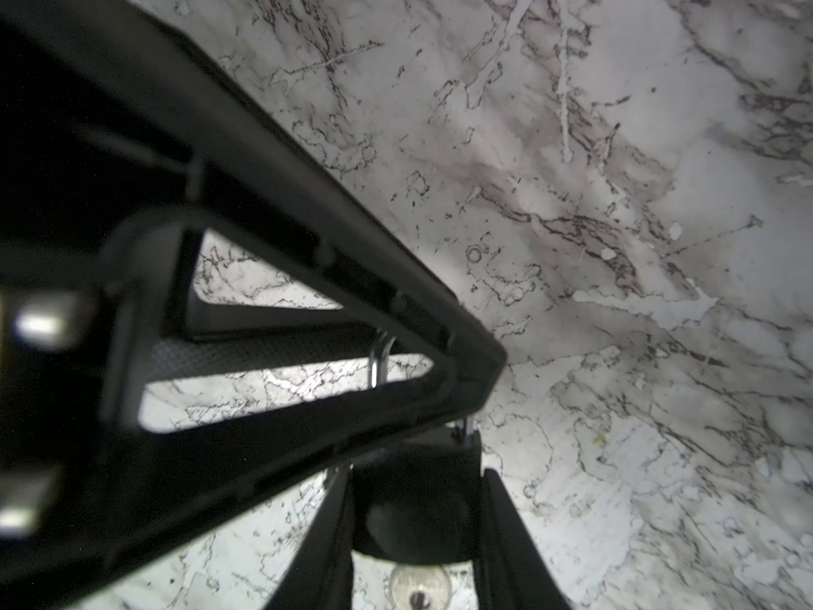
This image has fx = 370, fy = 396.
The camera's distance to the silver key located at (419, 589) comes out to 8.8 cm.
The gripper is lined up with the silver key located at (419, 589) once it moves 0.0 cm right and 1.4 cm down.
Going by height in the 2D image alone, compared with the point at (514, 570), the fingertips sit higher.
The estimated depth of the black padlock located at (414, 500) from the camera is 8.5 cm.
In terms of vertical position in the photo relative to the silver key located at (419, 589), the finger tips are further up.
